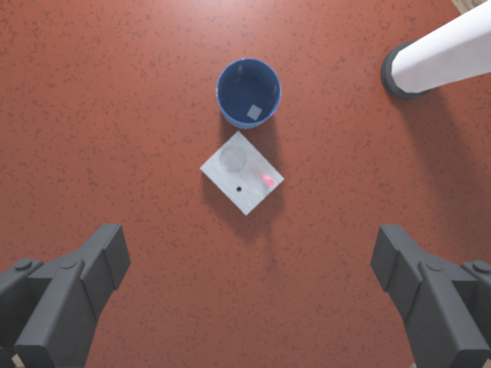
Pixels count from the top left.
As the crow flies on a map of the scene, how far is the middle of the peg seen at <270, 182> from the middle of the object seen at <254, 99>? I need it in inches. 5
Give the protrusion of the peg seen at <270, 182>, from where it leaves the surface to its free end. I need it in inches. 3
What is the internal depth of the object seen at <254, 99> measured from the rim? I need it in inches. 3
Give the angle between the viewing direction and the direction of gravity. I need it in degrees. 6
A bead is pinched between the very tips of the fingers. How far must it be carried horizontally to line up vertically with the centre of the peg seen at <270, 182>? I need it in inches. 2
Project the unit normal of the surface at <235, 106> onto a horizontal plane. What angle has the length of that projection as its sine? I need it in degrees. 0
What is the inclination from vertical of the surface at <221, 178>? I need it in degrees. 90
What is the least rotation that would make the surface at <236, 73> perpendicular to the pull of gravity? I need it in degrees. 88
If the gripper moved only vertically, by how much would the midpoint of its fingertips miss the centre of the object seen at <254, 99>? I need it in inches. 5
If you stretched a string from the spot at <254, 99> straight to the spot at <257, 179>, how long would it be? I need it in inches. 5
